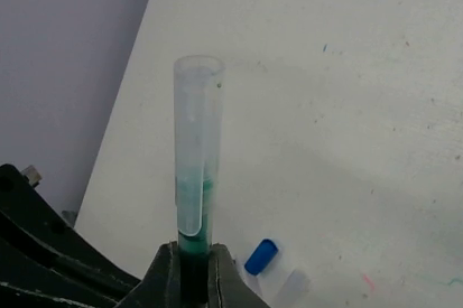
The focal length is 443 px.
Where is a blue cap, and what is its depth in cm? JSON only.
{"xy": [260, 258], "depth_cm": 37.5}
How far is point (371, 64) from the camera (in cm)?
33.6
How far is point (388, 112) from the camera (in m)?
0.32
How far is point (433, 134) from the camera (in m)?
0.29
